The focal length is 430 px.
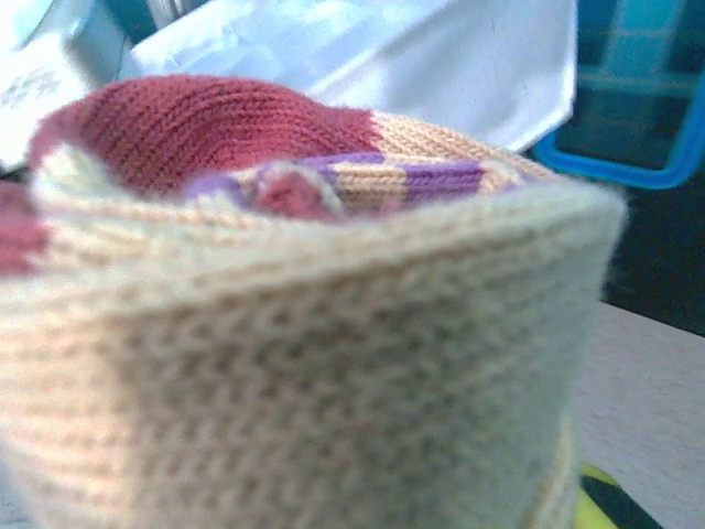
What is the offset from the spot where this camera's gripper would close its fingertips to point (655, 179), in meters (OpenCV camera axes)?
(0.264, -0.114, 0.283)

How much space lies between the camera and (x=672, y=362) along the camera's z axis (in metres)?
0.41

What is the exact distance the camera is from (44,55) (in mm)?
107

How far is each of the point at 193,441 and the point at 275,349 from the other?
0.01 m

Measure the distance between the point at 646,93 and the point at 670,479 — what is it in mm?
306

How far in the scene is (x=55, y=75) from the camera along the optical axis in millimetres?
109

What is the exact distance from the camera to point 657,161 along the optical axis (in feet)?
1.21

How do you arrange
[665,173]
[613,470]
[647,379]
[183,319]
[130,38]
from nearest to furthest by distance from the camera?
[183,319], [613,470], [665,173], [647,379], [130,38]

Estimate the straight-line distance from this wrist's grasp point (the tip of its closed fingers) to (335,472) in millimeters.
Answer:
49

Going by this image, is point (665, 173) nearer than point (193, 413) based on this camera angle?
No

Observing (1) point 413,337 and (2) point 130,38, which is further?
(2) point 130,38

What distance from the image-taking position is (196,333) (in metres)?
0.04

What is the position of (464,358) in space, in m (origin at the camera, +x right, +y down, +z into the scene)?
(0.012, 0.010, 0.047)

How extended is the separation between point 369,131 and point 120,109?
0.03 metres

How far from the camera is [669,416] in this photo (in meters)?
0.37

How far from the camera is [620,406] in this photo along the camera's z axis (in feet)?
1.24

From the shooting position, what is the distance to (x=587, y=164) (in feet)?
1.33

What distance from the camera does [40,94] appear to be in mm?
112

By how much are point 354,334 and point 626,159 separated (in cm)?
43.0

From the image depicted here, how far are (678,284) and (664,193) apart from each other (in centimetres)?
9.7

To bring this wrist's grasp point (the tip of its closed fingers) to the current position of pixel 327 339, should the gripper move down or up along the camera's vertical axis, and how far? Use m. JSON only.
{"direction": "up", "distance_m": 0.028}

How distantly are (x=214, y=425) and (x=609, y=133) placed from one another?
0.44 m

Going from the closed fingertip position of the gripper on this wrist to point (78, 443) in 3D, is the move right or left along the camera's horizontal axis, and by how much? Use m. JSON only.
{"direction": "left", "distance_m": 0.030}

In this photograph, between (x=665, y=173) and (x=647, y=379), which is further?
(x=647, y=379)

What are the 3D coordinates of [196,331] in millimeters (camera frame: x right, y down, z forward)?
(-15, 6, 41)

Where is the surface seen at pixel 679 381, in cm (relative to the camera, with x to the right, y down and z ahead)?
(29.7, 10.3, 38.9)

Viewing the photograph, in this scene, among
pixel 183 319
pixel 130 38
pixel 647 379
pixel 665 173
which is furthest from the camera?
pixel 130 38
